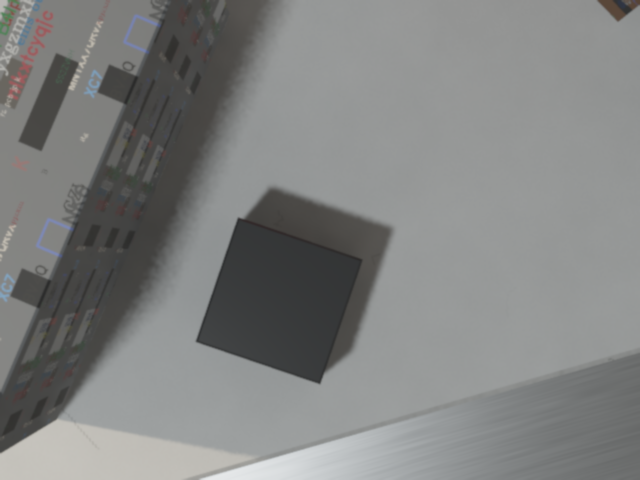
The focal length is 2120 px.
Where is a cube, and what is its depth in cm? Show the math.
Pixel: (279, 300)
Edge pixels: (217, 279), (341, 322)
Size in the image = sqrt((341 - 217)**2 + (322 - 279)**2) = 131 px
Physical size ~ 4.5 cm
Depth = focal length * physical size / size in the image = 2120 * 4.5 / 131 = 72.8 cm
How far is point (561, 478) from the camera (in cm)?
140.6
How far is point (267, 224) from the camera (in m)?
0.768
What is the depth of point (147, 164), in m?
0.700
